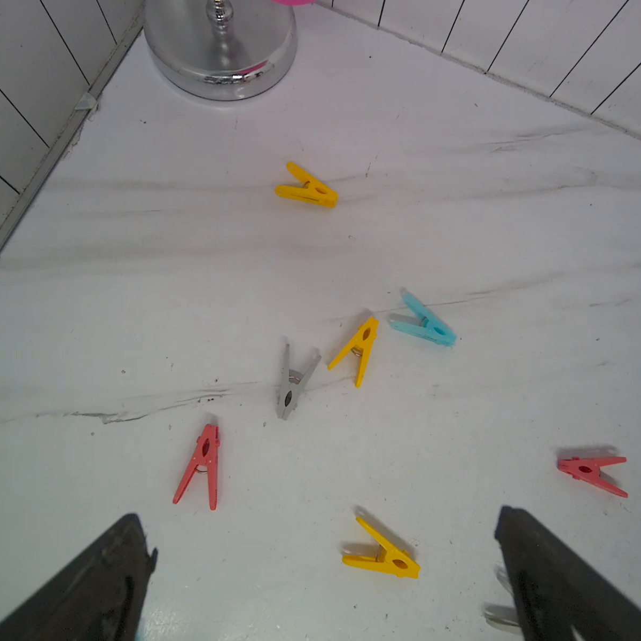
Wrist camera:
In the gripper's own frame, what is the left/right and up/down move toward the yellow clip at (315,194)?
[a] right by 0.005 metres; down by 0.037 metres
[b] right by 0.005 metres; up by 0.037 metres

b

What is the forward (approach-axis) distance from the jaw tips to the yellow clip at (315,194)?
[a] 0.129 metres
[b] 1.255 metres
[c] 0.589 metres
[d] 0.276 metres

d

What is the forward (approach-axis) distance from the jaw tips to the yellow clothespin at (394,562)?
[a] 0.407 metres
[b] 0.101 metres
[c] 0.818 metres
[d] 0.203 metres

b

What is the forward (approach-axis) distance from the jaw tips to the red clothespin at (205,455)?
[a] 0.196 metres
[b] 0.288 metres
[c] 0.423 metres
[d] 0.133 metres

d

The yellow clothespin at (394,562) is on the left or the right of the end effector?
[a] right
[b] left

a

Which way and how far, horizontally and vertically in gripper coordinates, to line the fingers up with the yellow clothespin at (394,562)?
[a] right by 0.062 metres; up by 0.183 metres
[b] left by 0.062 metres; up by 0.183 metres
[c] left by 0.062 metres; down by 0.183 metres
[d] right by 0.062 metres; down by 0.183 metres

d

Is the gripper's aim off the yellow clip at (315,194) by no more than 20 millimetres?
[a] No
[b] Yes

a

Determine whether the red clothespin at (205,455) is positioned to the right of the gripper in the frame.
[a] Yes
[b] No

b

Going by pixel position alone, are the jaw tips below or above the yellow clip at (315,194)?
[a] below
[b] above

a

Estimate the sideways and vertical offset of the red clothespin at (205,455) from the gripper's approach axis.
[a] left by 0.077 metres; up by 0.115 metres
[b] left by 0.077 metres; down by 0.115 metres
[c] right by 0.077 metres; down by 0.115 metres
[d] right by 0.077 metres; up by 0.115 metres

b

